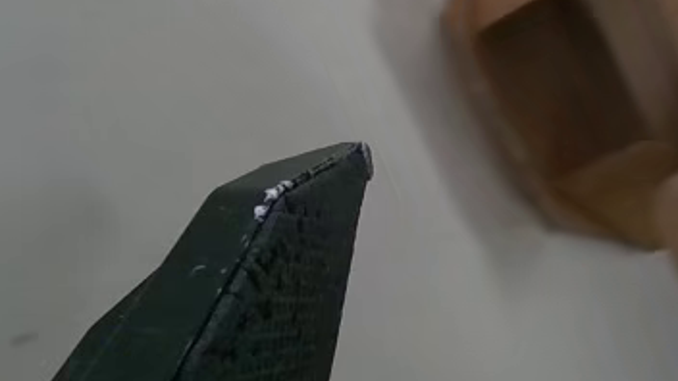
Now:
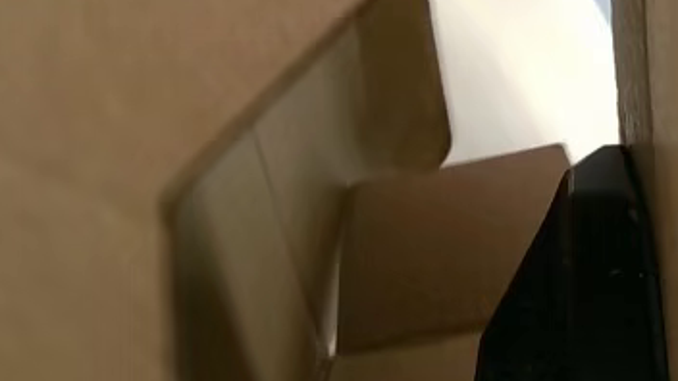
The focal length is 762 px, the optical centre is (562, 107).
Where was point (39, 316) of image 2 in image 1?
out of view
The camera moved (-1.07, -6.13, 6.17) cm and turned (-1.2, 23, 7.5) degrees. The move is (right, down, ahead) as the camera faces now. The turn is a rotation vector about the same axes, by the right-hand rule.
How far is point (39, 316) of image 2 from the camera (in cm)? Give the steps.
Same point in image 1: out of view, so can't triangulate
Depth ≈ 7.5 cm
